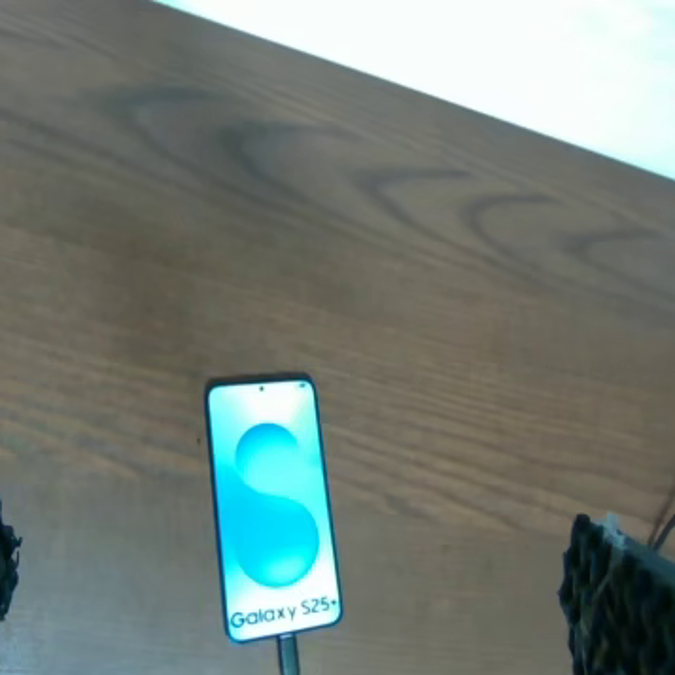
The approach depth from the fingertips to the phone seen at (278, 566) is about 211 millimetres.
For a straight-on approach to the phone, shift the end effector 10 millimetres to the left and 223 millimetres down.
